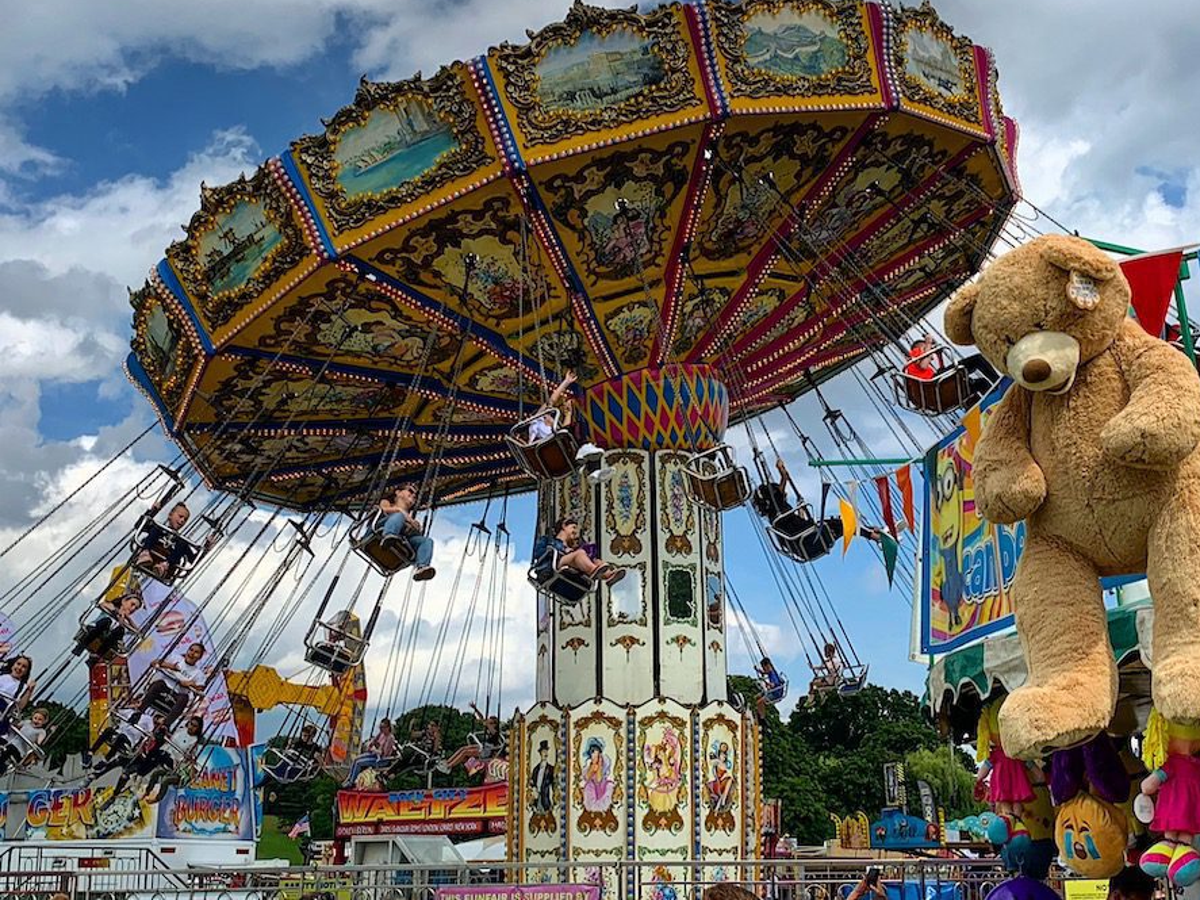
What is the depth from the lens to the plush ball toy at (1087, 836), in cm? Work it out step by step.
Opposite edges: (1090, 794), (1090, 879)
True span across the view ≈ 33.1 cm
Span in pixels = 879 − 794 = 85 px
Focal length ≈ 1330 px
Depth = focal length × true span ÷ span in pixels = 1330 × 33.1 ÷ 85 = 517.9 cm
